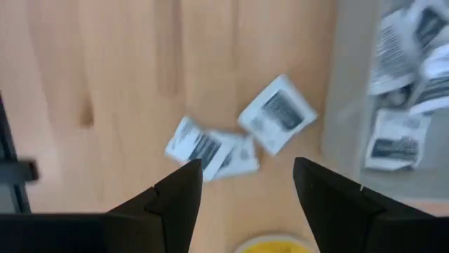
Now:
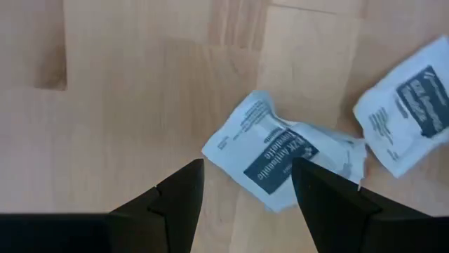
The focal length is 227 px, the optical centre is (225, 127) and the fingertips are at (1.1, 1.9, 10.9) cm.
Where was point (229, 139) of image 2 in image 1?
[176, 143]
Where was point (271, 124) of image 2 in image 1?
[195, 133]
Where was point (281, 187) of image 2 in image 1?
[207, 168]
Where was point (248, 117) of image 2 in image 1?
[181, 131]
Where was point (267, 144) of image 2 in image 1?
[196, 144]
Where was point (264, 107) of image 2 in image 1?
[187, 124]
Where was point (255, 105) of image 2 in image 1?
[185, 125]
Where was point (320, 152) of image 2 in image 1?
[226, 145]
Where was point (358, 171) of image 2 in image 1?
[250, 154]
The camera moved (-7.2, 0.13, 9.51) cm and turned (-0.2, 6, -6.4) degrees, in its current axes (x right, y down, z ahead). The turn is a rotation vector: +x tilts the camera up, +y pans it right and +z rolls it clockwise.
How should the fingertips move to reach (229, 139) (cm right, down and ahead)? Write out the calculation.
Match in image 1: (176, 143)
Lens distortion: small
Without the rotation = (176, 143) rotated by (0.2, -6, 6.4) degrees = (149, 136)
Disparity in x = 149 − 229 = -80 px
Pixels from centre = 149 − 225 = -76 px
Depth = (focal length × move right − pixels from centre × move ahead) / disparity = (227 × (-7.2) − (-76) × 9.51) / (-80) = (-1634.4 − (-722.76)) / (-80) = -911.64 / (-80) = 11.4 cm
Right of the camera = (x − centre x) × depth / focal length = (229 − 225) × 11.4 / 227 = 0.2 cm
Down from the camera = (y − centre y) × depth / focal length = (139 − 127) × 11.4 / 227 = 0.6 cm
Offset = (right, down, depth) − fingertips = (0.2, 0.6, 11.4) − (1.1, 1.9, 10.9) = (-0.9, -1.3, 0.5) cm
Between the fingers? maybe
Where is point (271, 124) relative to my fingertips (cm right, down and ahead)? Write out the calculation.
Match in image 1: (195, 133)
Lens distortion: small
Without the rotation = (195, 133) rotated by (0.2, -6, 6.4) degrees = (170, 128)
Disparity in x = 170 − 271 = -101 px
Pixels from centre = 170 − 225 = -55 px
Depth = (focal length × move right − pixels from centre × move ahead) / disparity = (227 × (-7.2) − (-55) × 9.51) / (-101) = (-1634.4 − (-523.05)) / (-101) = -1111.35 / (-101) = 11.0 cm
Right of the camera = (x − centre x) × depth / focal length = (271 − 225) × 11.0 / 227 = 2.2 cm
Down from the camera = (y − centre y) × depth / focal length = (124 − 127) × 11.0 / 227 = -0.1 cm
Offset = (right, down, depth) − fingertips = (2.2, -0.1, 11.0) − (1.1, 1.9, 10.9) = (1.1, -2.0, 0.1) cm
Between the fingers? no
